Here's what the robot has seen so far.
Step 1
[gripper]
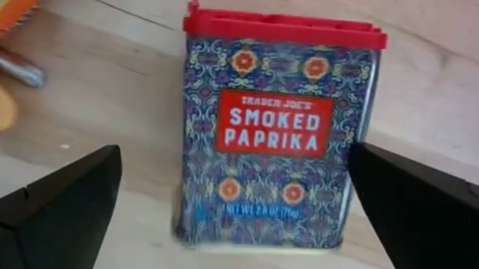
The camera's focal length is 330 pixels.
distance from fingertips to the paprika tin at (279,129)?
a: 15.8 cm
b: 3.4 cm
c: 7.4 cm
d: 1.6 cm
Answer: d
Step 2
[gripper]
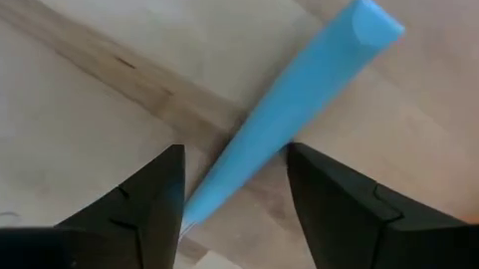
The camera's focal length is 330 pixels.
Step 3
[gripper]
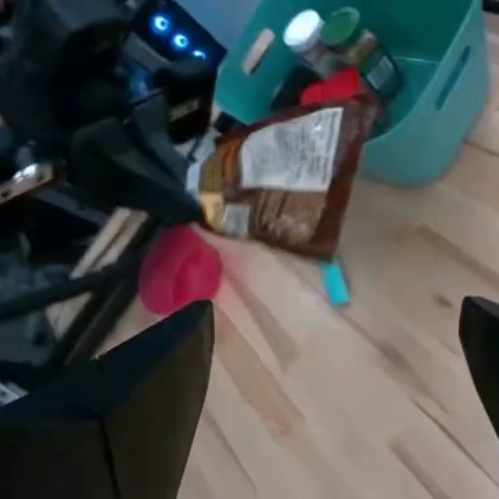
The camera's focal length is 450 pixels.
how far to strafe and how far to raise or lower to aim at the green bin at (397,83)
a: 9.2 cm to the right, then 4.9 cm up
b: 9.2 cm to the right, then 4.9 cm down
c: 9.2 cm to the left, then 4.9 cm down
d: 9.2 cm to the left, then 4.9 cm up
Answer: a
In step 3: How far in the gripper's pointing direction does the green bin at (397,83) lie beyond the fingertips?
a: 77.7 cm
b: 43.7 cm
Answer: b
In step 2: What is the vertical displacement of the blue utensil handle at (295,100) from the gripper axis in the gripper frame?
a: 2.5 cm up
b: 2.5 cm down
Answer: a
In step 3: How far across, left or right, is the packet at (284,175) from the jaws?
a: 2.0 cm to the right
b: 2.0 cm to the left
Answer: b
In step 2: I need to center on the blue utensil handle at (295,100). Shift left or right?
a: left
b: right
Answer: b
